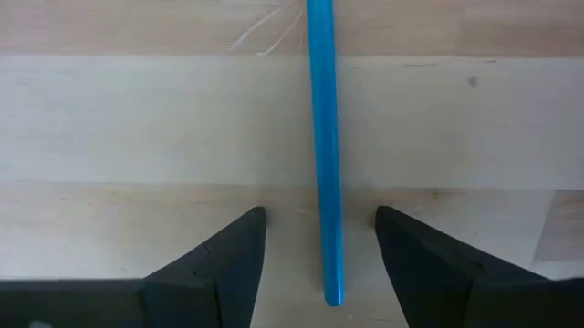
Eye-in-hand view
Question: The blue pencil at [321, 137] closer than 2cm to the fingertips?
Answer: no

